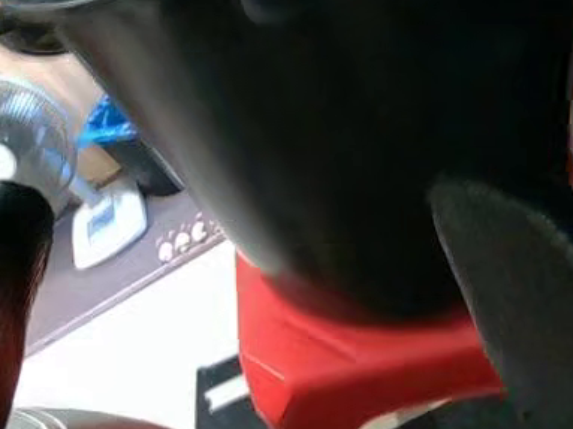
Is the spot at 160,245 located more distant from the camera compared to the spot at 285,319?
yes

Determine whether the red stool located at 361,355 is located at a distance greater than 30 cm from the camera.
yes

Give the 3D distance separating the red stool located at 361,355 and the spot at 243,343. Give it in centimeters.
approximately 9.6 cm

